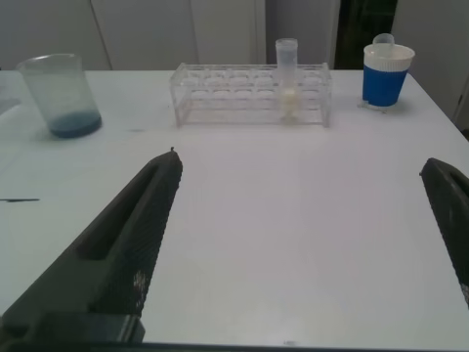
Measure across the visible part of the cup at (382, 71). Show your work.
True size ≈ 6.7 cm
Opposite edges: (365, 65), (404, 80)
Size in the image = √((404 - 365)² + (80 - 65)²) = 42 px
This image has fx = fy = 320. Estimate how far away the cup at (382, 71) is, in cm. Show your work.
Distance from the camera = focal length · true size / size in the image = 320 · 6.7 / 42 = 51.0 cm
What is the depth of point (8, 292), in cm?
27.8
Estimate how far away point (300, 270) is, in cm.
29.3
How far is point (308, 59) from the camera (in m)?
1.265
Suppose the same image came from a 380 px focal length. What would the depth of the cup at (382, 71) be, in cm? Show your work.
Distance from the camera = focal length · true size / size in the image = 380 · 6.7 / 42 = 60.6 cm
